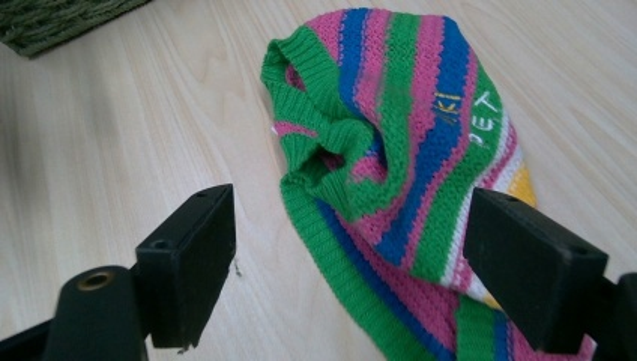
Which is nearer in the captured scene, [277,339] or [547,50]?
[277,339]

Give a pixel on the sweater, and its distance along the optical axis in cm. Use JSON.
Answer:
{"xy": [398, 151], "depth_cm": 14.0}

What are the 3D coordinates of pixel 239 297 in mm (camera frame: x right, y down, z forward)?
(-43, 65, 180)

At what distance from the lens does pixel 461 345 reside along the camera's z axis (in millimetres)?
149

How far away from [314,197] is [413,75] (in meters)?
0.088

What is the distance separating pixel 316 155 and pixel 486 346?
0.410 ft

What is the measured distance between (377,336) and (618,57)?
213 millimetres

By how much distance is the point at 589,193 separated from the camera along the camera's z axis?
169 millimetres

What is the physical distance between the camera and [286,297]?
176mm

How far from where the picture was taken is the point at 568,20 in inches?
8.11

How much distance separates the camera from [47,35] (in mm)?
266

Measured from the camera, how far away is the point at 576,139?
180 mm

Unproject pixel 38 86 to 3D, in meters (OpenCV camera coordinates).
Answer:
(-0.228, -0.076, 0.264)

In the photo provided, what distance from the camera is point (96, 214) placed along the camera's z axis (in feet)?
0.702

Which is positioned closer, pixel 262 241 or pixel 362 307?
pixel 362 307

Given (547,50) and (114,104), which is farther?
(114,104)

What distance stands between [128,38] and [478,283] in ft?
0.999

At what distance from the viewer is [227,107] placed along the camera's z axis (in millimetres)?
226
